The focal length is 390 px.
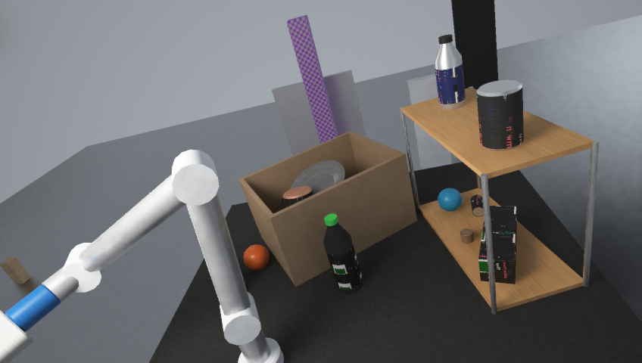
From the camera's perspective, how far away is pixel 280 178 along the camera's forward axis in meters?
1.23

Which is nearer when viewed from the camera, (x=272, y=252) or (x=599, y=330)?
(x=599, y=330)

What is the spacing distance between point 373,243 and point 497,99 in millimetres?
555

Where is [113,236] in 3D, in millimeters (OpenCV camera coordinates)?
(-371, 98, 699)

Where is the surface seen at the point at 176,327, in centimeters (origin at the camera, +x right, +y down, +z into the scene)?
(-37.1, 37.7, 100.4)

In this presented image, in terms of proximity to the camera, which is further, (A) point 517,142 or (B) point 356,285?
(B) point 356,285

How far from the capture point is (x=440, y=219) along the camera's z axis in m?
1.10

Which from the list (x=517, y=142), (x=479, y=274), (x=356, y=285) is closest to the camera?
(x=517, y=142)

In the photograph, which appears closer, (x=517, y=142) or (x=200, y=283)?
(x=517, y=142)

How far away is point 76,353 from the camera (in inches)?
82.30

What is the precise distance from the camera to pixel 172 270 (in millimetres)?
2553

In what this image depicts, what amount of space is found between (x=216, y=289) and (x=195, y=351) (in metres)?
0.31

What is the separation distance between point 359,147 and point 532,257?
581 millimetres

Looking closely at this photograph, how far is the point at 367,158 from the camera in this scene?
1.23 m

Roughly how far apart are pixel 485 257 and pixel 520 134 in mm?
286

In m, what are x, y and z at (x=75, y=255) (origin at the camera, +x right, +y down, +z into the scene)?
(-0.482, 0.146, 0.766)

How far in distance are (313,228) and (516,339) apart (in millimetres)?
497

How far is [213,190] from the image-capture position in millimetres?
615

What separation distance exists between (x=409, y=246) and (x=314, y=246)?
259 mm

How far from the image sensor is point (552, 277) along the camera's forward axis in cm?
82.6

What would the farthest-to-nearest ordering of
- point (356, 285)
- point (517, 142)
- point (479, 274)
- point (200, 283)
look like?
point (200, 283) → point (356, 285) → point (479, 274) → point (517, 142)

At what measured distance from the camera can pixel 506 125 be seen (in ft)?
2.23

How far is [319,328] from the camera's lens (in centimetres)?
88.1
